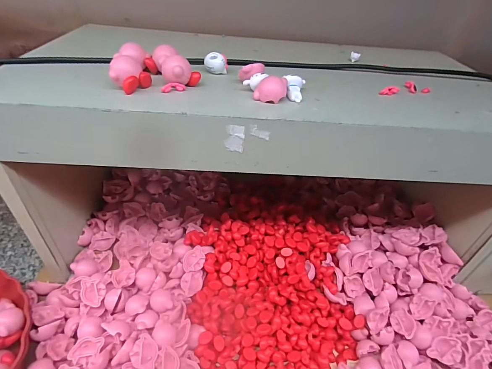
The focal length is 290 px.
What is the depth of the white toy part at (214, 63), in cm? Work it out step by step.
Edge pixels: (204, 63), (227, 63)
True size ~ 2.6 cm
Size in the image = 227 - 204 = 23 px
Distance from the camera = focal length * true size / size in the image = 290 * 2.6 / 23 = 32.8 cm
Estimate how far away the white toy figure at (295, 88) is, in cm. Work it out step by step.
Edge pixels: (294, 75), (295, 102)
True size ~ 2.7 cm
Size in the image = sqrt((295 - 294)**2 + (102 - 75)**2) = 27 px
Distance from the camera = focal length * true size / size in the image = 290 * 2.7 / 27 = 29.0 cm
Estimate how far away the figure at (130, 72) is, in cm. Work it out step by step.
Edge pixels: (114, 56), (145, 88)
True size ~ 4.2 cm
Size in the image = sqrt((145 - 114)**2 + (88 - 56)**2) = 45 px
Distance from the camera = focal length * true size / size in the image = 290 * 4.2 / 45 = 27.1 cm
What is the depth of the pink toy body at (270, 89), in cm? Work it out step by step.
Edge pixels: (253, 91), (287, 91)
True size ~ 3.3 cm
Size in the image = 287 - 253 = 34 px
Distance from the camera = focal length * true size / size in the image = 290 * 3.3 / 34 = 28.1 cm
